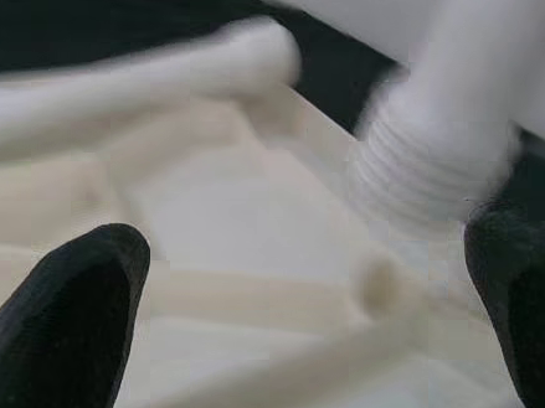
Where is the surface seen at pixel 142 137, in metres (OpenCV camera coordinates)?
(-0.081, -0.042, 0.317)

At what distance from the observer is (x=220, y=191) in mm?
306

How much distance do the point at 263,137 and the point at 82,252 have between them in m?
0.27

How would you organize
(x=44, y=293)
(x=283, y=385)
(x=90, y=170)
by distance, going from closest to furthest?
(x=44, y=293), (x=283, y=385), (x=90, y=170)

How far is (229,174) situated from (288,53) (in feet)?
0.32

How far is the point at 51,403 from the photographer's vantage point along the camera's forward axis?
0.06 meters

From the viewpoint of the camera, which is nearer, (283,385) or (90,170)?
(283,385)

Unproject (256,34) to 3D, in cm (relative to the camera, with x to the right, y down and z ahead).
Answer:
(-1.1, -11.9, 35.1)

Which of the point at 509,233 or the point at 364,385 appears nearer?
the point at 509,233

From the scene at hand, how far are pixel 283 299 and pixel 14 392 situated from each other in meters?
0.17

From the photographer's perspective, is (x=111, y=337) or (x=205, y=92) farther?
(x=205, y=92)

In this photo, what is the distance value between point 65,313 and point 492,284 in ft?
0.23

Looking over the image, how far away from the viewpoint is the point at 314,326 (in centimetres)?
21.7

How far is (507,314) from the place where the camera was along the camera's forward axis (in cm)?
8.6

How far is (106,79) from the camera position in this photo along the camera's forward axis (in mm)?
313

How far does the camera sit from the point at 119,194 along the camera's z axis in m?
0.28

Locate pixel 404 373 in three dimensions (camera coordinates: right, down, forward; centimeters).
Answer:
(4.8, 6.2, 18.9)

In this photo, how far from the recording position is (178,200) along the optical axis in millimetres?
291

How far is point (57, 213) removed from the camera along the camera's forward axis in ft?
0.84

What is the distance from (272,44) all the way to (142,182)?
0.14 metres

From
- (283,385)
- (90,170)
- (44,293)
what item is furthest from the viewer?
(90,170)

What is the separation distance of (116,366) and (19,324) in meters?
0.02

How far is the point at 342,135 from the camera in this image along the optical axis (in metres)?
0.34
